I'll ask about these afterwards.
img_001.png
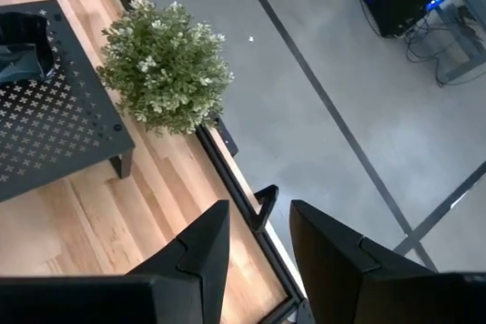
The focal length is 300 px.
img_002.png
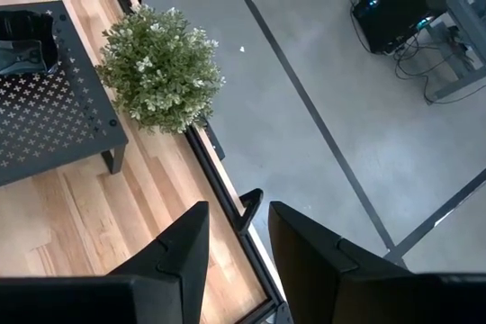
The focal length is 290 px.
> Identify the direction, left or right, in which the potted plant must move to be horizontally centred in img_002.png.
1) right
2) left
1
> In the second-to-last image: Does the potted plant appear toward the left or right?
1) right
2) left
2
